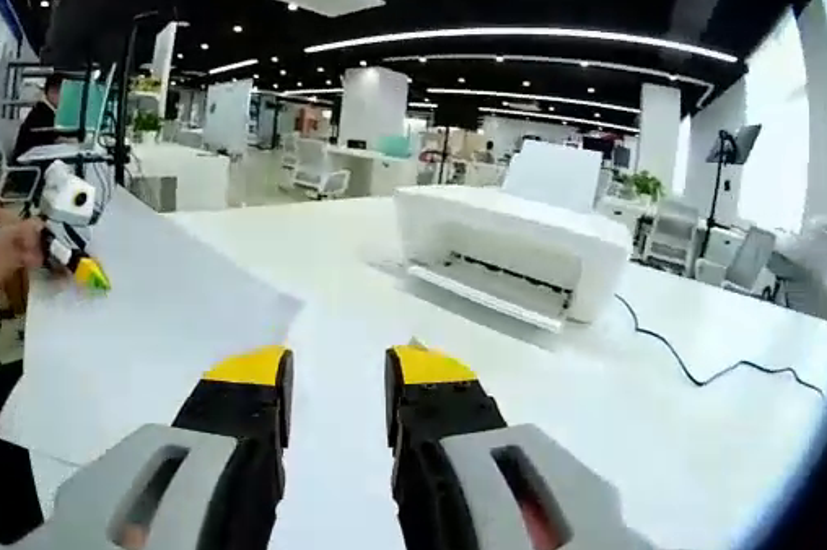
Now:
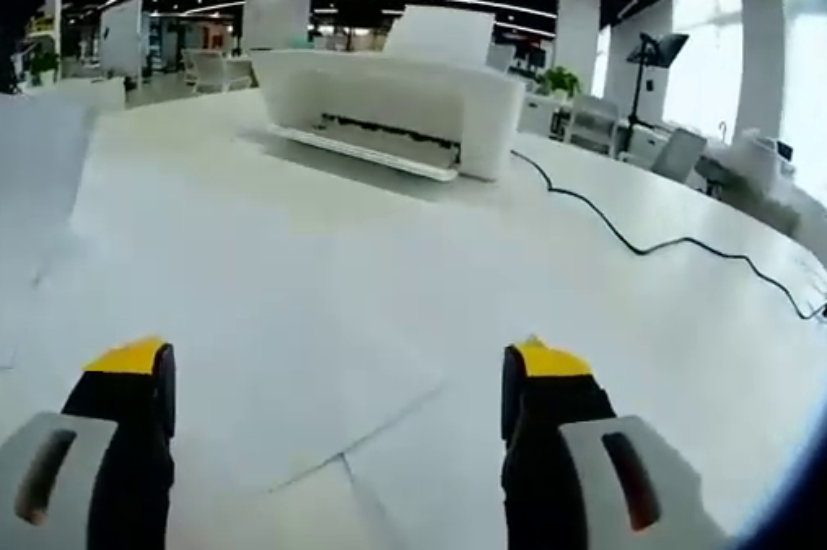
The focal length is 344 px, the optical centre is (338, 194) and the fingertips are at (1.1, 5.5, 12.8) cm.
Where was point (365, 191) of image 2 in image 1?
[487, 336]
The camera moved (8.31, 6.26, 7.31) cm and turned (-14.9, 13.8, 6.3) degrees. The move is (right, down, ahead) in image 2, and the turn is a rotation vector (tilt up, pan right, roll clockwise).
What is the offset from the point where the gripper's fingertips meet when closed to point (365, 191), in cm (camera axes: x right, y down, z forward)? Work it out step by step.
In image 1: (487, 336)
Lens distortion: too large to triangulate
Depth ≈ 38.4 cm
Right of the camera = (x − centre x) × depth / focal length = (365 − 338) × 38.4 / 344 = 3.0 cm
Down from the camera = (y − centre y) × depth / focal length = (191 − 194) × 38.4 / 344 = -0.3 cm
Offset = (right, down, depth) − fingertips = (3.0, -0.3, 38.4) − (1.1, 5.5, 12.8) = (1.9, -5.8, 25.6) cm
Would closing now pinch that exact spot? no
